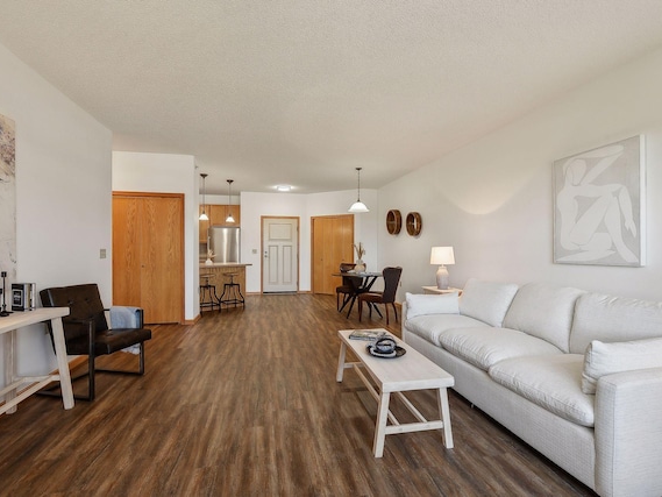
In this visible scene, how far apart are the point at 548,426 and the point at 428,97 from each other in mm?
2715

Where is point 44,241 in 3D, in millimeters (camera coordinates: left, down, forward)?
(2470, -60, 2900)

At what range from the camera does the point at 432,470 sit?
1800 mm

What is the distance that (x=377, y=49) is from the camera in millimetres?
2386

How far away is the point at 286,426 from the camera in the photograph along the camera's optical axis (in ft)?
7.32

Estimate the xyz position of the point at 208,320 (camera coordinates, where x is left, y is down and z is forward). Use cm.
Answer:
(195, 115, 539)

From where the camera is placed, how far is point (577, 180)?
2.97m

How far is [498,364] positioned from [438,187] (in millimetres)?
3655

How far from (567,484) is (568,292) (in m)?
1.44

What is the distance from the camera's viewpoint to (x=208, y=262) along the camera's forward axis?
21.5 feet

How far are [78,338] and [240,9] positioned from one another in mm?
2800

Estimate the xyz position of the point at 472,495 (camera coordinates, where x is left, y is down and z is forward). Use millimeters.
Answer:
(-675, 1173, 1616)

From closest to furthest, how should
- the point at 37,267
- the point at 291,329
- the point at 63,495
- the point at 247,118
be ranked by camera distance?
1. the point at 63,495
2. the point at 37,267
3. the point at 247,118
4. the point at 291,329

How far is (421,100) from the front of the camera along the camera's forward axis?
322 cm

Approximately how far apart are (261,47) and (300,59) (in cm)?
31

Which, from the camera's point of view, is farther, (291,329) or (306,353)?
(291,329)

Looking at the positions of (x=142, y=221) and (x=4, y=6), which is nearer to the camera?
(x=4, y=6)

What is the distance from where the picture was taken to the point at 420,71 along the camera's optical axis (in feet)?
8.84

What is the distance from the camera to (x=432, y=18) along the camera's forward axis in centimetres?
206

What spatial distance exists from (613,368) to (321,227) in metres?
7.14

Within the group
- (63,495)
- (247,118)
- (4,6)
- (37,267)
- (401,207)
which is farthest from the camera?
(401,207)

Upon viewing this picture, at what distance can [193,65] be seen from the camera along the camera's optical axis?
8.56 feet

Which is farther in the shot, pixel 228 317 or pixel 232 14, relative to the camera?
pixel 228 317
